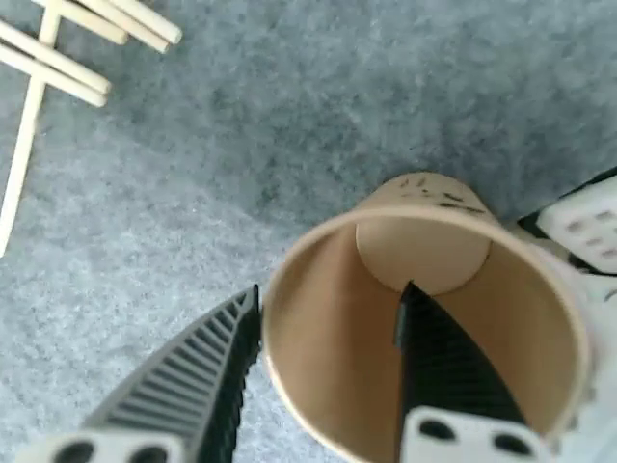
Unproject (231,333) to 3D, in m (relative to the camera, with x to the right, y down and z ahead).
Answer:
(-0.018, 0.024, 0.105)

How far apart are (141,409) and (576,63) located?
167 mm

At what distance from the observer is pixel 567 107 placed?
0.154m

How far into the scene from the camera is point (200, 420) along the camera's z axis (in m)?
0.080

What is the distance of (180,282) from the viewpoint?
203mm

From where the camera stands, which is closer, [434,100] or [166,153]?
[434,100]

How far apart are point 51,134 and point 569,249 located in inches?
8.31

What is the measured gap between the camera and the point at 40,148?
18.5 cm

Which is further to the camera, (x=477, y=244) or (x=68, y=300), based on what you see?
(x=68, y=300)

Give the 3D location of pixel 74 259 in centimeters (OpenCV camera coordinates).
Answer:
(-10.9, 1.2, 20.6)

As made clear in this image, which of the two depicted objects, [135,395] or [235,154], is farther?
[235,154]

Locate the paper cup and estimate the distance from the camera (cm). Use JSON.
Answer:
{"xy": [425, 241], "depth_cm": 17.8}

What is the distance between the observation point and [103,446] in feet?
0.230

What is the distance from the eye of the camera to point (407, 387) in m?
0.088

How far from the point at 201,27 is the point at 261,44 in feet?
0.075

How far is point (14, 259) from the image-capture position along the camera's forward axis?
8.29 inches

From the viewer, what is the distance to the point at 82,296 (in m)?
0.214
